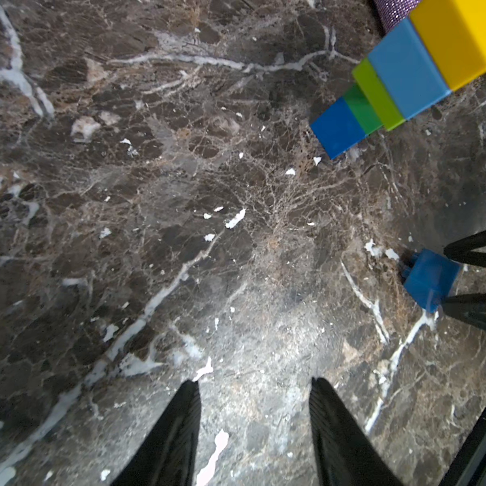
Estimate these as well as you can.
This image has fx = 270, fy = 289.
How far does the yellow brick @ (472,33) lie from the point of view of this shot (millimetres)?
Somewhere near 89 mm.
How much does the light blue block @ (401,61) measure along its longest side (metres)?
Roughly 0.031 m.
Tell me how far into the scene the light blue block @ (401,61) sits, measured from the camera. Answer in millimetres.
Depth: 108 mm.
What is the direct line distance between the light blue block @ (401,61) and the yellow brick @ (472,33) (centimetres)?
I'd say 2.3 cm.
